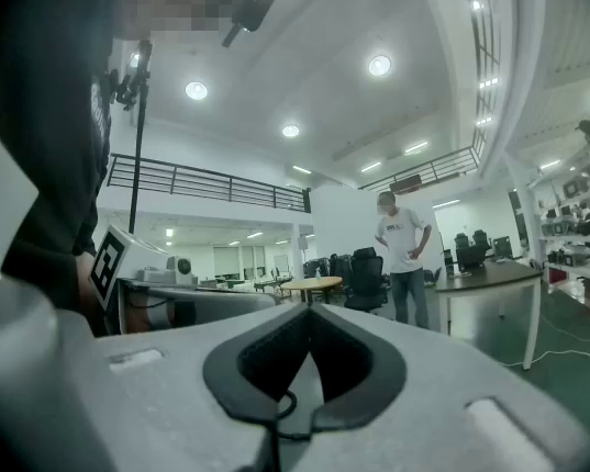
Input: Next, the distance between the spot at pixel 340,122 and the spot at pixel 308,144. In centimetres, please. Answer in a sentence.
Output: Between the spot at pixel 340,122 and the spot at pixel 308,144, the distance is 136cm.
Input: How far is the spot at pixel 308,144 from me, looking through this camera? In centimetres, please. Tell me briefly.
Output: The depth at the spot at pixel 308,144 is 525cm.
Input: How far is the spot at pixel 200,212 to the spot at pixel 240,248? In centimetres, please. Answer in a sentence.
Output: Going straight from the spot at pixel 200,212 to the spot at pixel 240,248 covers 257cm.
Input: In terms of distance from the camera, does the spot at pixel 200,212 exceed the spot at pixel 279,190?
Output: no
